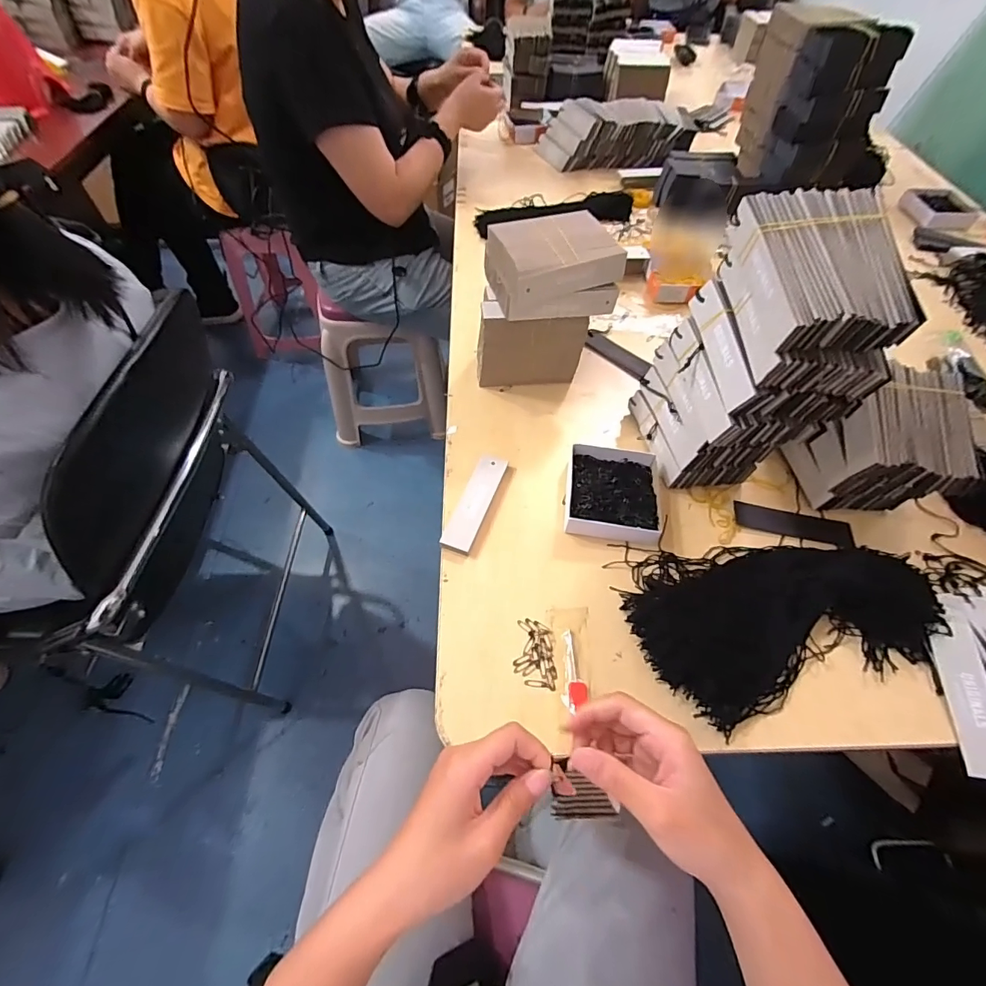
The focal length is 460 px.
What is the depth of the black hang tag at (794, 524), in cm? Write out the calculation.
Opposite edges: (733, 513), (854, 537)
Actual span ≈ 13.4 cm
Span in the image = √((854 - 733)² + (537 - 513)²) = 123 px
Depth = focal length × actual span / span in the image = 460 × 13.4 / 123 = 50.1 cm
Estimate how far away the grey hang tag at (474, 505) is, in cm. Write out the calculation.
Opposite edges: (495, 458), (451, 550)
Actual span ≈ 11.0 cm
Span in the image = √((495 - 451)² + (550 - 458)²) = 102 px
Depth = focal length × actual span / span in the image = 460 × 11.0 / 102 = 49.6 cm
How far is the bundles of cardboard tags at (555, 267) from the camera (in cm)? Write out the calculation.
Opposite edges: (484, 267), (625, 267)
Actual span ≈ 16.2 cm
Span in the image = 625 - 484 = 141 px
Depth = focal length × actual span / span in the image = 460 × 16.2 / 141 = 52.9 cm
